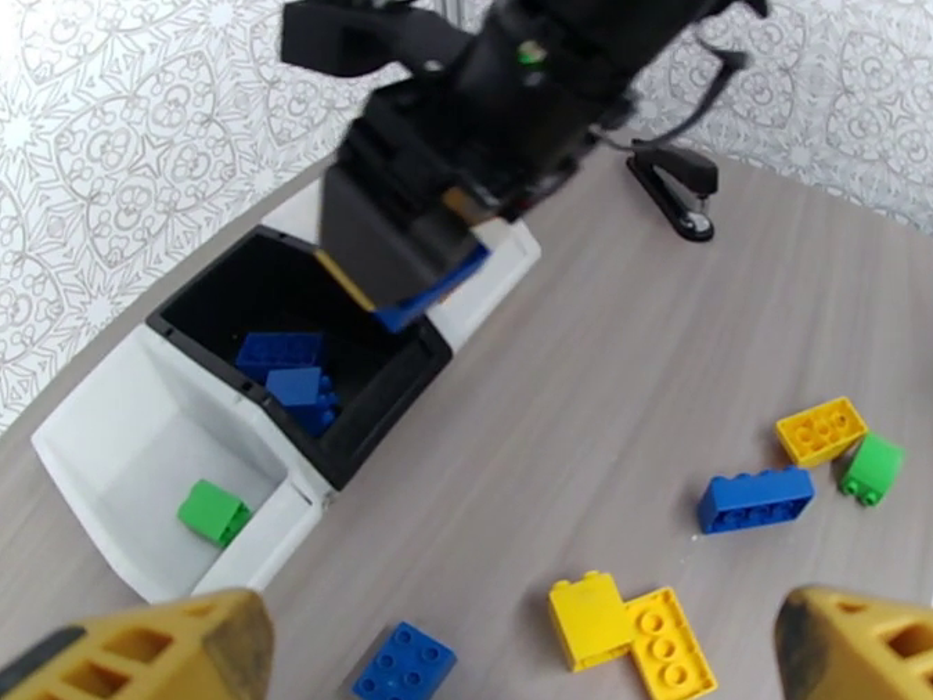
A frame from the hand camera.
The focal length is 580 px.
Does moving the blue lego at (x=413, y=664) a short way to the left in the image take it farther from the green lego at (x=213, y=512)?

no

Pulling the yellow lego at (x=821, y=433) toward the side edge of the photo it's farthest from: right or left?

left

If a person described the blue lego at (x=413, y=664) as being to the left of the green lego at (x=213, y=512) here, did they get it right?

no

